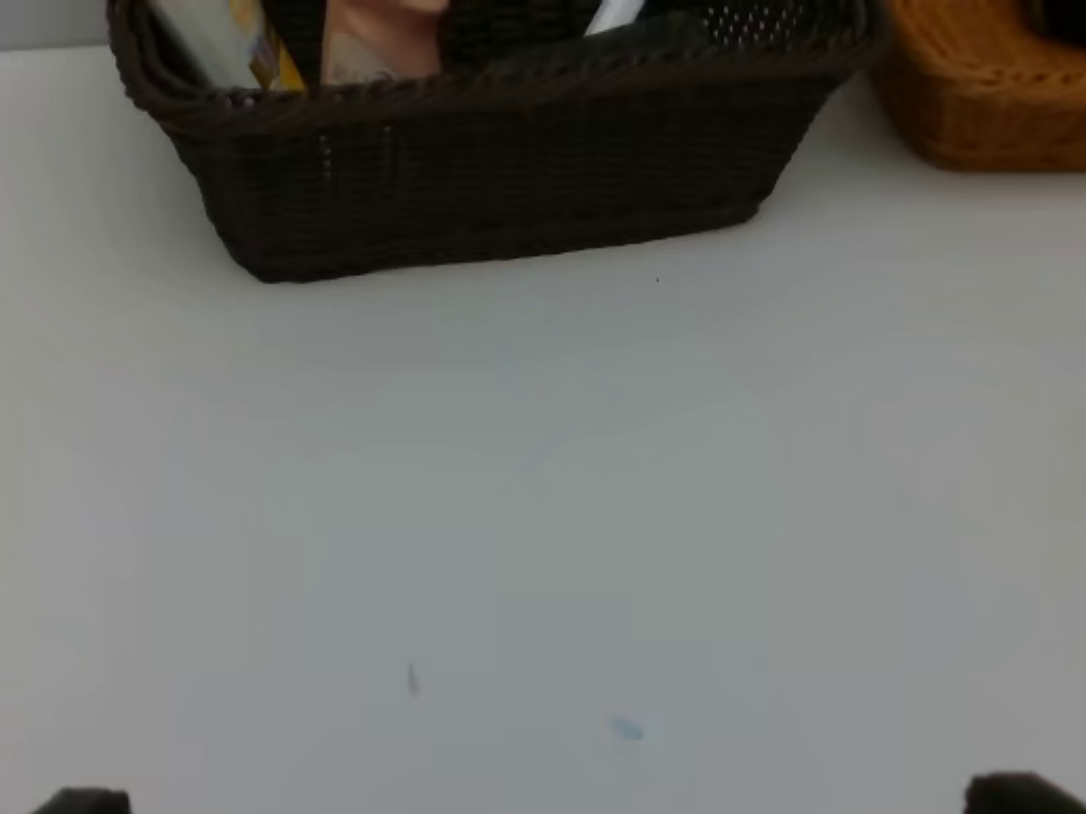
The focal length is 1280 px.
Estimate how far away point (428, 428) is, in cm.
39.4
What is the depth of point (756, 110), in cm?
40.1
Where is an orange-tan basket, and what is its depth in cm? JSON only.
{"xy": [1026, 118], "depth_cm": 45.3}
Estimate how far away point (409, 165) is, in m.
0.386
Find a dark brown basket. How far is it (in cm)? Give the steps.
Position in the image: (499, 169)
Endpoints: (171, 141), (800, 141)
Apparent span = 800 - 171 = 629 px
Actual span ≈ 20.0 cm
Distance from the camera = focal length × actual span / apparent span = 1280 × 20.0 / 629 = 40.7 cm
